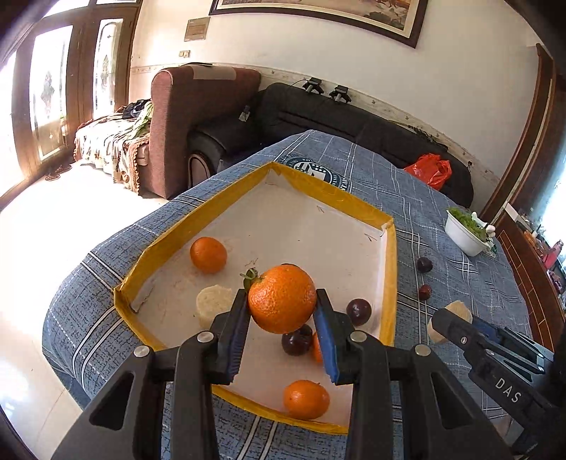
Depth reading at the spot at pixel (188, 103)? (Unit: centimeters)
101.9 cm from the camera.
Depth reading at the spot at pixel (381, 162)? (Unit: centimeters)
65.1 cm from the camera.
Depth reading at the spot at pixel (457, 153)? (Unit: centimeters)
126.5 cm from the camera.
